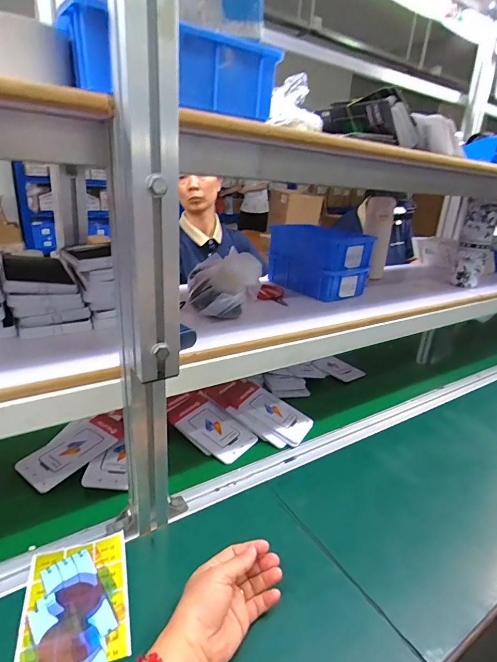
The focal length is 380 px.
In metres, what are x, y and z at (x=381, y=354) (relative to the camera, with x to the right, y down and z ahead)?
(0.353, 0.062, 1.018)

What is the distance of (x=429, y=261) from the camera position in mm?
1206

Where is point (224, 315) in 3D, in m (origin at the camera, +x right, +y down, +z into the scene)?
(-0.037, -0.025, 0.606)

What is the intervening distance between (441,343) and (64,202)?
1.45 meters

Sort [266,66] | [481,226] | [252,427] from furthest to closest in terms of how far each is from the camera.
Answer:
[481,226]
[252,427]
[266,66]

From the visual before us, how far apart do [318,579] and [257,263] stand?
0.45 meters

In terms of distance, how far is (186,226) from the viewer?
4.186 ft

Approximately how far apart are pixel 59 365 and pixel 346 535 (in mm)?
438

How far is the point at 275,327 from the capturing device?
27.28 inches

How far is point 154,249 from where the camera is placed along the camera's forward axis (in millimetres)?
336

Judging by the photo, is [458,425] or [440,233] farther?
[440,233]

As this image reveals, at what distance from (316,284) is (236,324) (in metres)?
0.21

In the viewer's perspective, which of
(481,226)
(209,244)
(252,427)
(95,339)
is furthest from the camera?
(209,244)

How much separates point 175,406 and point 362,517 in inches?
14.45

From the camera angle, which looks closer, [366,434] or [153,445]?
[153,445]

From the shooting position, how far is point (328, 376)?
3.078 ft

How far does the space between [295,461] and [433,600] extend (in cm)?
26.3

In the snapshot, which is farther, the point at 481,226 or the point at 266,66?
the point at 481,226

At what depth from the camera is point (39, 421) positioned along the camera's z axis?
1.339ft

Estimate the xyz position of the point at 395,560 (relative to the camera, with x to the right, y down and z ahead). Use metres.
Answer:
(0.189, 0.294, 0.492)

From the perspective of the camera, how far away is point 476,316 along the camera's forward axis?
132.3 cm

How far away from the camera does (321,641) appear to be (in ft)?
1.31

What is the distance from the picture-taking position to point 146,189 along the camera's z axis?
31.3 centimetres
